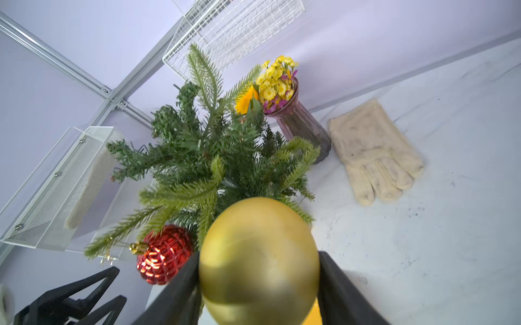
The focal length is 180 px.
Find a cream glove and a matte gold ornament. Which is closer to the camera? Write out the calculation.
Cream glove: pixel (371, 152), depth: about 41.7 cm
Matte gold ornament: pixel (259, 261), depth: about 7.4 cm
Depths: 7.4 < 41.7
Closer to the camera: matte gold ornament
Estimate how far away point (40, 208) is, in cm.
49.4
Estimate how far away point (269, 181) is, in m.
0.245
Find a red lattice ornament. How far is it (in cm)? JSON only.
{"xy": [165, 255], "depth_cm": 17.4}
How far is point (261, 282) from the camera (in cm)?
7.2
